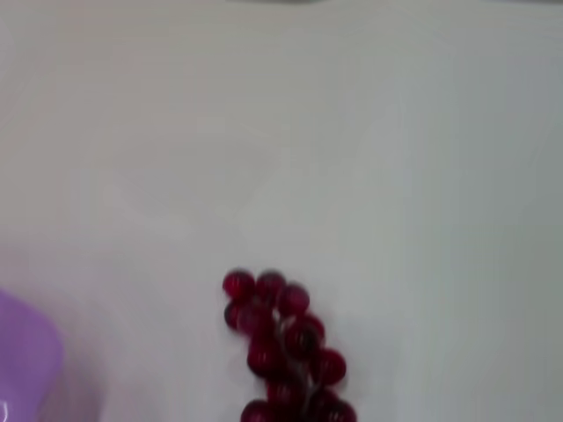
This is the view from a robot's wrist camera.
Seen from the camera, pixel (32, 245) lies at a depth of 34.6 cm.
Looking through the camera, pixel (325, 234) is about 34.0 cm away.
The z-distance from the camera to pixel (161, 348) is 30.3 cm.
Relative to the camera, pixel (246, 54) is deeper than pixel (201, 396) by 15.0 cm.
